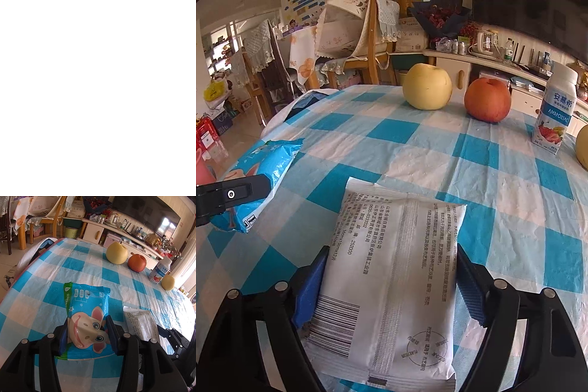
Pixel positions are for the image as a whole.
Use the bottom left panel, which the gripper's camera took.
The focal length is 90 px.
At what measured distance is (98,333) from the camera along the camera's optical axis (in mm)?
99

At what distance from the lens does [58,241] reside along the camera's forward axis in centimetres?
30.9

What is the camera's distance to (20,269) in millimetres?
183

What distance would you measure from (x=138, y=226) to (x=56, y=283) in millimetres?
1732

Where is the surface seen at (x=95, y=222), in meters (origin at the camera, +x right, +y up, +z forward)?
(-0.005, 0.975, 1.000)

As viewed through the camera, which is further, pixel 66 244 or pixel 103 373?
pixel 66 244

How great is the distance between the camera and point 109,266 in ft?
0.994

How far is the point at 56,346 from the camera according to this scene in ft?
0.209

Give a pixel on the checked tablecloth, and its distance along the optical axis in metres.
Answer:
[33, 304], 0.138 metres

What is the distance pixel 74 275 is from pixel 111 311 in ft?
0.401

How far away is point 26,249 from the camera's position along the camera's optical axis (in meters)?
0.887

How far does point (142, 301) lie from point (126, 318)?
108 mm

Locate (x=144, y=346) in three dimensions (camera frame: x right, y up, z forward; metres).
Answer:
(0.044, -0.048, 0.069)

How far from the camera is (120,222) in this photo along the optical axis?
3.761 ft

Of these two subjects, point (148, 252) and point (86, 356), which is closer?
point (86, 356)

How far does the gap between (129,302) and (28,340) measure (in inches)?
8.84

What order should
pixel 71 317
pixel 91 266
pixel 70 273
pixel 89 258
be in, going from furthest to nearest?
pixel 89 258
pixel 91 266
pixel 70 273
pixel 71 317

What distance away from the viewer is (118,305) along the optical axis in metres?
0.211
